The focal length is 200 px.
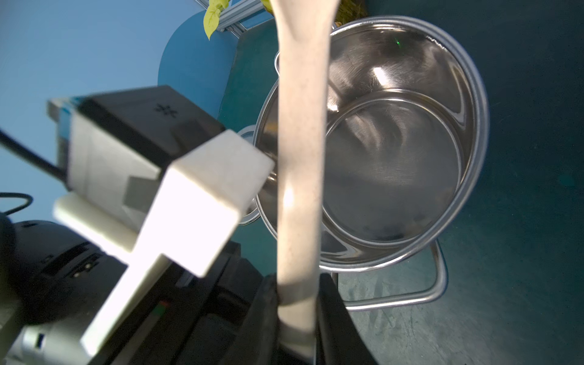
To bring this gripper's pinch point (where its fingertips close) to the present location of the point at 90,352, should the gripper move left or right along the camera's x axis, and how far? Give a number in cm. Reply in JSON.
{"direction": "left", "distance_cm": 6.9}

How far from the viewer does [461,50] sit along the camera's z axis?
17.0 centimetres

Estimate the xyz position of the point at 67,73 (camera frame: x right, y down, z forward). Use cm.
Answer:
(-57.9, -24.1, 52.6)

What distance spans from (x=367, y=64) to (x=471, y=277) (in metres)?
0.300

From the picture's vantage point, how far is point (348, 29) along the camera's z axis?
245mm

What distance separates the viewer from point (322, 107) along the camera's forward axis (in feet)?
0.215

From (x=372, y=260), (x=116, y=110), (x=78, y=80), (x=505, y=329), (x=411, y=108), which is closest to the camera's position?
(x=116, y=110)

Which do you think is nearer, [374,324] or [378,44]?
[378,44]

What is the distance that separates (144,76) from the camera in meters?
0.625

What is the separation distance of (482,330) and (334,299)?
301 millimetres

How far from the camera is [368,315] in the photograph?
0.319m

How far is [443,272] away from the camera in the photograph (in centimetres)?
15.0

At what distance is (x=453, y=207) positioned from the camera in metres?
0.153

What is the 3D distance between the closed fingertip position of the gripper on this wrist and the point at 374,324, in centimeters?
30.0

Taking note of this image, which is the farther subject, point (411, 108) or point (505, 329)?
point (411, 108)

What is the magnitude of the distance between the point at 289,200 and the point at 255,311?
0.037 m

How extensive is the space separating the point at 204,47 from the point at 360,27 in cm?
65.0

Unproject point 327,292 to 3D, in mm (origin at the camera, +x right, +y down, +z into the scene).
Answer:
(14, 43, 79)

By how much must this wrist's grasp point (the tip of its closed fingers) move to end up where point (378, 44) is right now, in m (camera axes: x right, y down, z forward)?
(0.108, -0.201, 0.160)

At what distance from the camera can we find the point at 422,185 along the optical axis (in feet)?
1.008

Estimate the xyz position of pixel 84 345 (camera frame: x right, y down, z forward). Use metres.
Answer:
(-0.071, 0.055, 0.070)

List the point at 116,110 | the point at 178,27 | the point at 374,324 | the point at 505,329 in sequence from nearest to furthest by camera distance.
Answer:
the point at 116,110, the point at 505,329, the point at 374,324, the point at 178,27

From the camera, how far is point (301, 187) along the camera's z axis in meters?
0.068

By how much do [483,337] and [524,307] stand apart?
0.054 metres

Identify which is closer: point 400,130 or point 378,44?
point 378,44

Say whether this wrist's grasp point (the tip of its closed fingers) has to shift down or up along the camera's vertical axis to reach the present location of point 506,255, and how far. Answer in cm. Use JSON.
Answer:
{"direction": "down", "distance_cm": 4.2}
